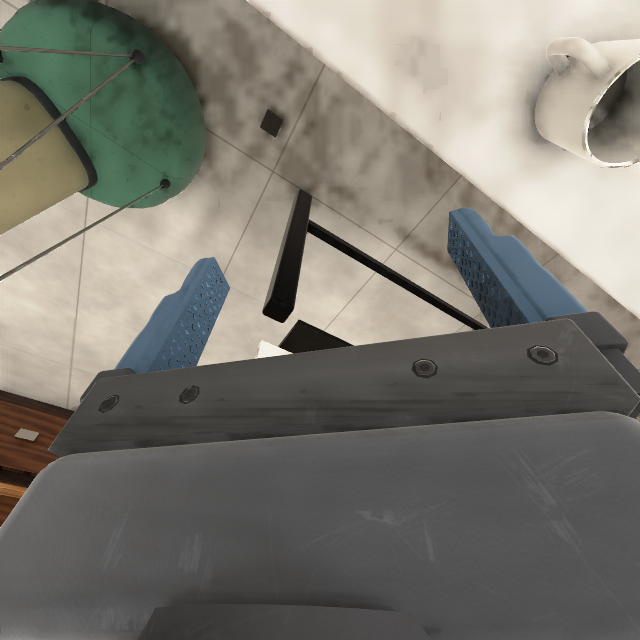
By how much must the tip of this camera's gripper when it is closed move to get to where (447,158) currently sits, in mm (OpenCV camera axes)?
(151, -163, 222)

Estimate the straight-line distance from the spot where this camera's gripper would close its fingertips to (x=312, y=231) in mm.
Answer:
962

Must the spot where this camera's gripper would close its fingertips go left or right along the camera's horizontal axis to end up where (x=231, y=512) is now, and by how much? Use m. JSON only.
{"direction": "left", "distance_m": 0.017}

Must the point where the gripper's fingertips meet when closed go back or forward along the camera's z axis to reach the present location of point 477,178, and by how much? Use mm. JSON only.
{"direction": "forward", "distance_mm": 234}

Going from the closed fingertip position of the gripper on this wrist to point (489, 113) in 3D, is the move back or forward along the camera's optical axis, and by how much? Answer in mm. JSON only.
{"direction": "forward", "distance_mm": 189}

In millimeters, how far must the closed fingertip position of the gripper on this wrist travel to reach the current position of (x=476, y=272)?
67

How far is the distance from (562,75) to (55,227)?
1.752 meters

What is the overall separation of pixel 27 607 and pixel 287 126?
123.3 cm

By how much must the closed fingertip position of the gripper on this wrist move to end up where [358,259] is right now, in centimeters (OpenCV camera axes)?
(13.9, -19.2, 98.7)

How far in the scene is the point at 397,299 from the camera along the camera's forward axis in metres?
1.527

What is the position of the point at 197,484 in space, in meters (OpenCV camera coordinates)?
(-0.020, 0.027, 0.051)

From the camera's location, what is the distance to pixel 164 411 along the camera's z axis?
0.216 feet

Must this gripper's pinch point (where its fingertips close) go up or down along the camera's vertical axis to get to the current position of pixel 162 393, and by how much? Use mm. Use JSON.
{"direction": "down", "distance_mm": 49}

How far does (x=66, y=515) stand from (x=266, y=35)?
48.09 inches

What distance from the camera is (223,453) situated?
0.055m

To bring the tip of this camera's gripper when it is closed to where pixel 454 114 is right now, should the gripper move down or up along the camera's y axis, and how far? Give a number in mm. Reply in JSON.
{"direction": "up", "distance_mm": 196}

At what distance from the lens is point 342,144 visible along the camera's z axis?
3.549 ft

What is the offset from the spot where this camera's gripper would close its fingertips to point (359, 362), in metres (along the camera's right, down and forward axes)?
(0.004, 0.041, -0.085)

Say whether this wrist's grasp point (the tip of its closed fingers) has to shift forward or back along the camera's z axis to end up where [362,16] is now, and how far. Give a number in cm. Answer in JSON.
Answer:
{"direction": "forward", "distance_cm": 14.3}

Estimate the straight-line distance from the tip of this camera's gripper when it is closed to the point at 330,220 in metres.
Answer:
1.183
